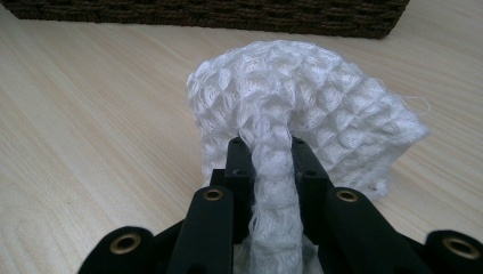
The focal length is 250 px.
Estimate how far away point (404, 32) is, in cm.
25.3
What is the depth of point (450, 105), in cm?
19.9
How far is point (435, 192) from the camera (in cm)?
15.8
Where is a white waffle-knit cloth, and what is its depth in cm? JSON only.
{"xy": [279, 89], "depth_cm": 9.6}
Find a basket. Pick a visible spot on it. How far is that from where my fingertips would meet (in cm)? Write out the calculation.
Where the fingertips would meet: pixel (260, 151), depth: about 11.2 cm
Basket: pixel (352, 18), depth: about 22.4 cm
Ahead = object depth - fingertip depth = 22.4 - 11.2 = 11.2 cm
Right of the fingertips: about 9.3 cm
Down from the fingertips: about -11.4 cm
Distance = sqrt(ahead^2 + right^2 + down^2) = sqrt(11.2^2 + 9.3^2 + (-11.4)^2) = 18.5 cm
